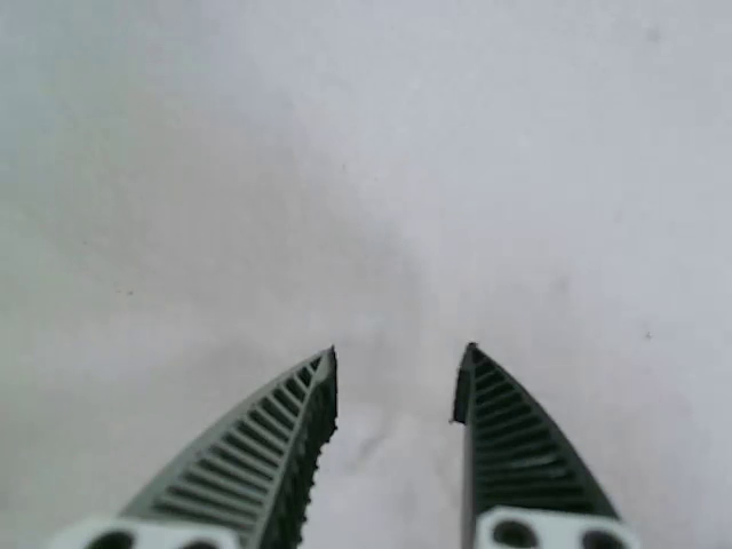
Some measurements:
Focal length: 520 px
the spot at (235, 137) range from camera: 13.9 cm.
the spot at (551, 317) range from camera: 14.8 cm.
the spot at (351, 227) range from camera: 14.2 cm.
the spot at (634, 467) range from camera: 15.1 cm.
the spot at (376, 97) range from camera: 14.2 cm.
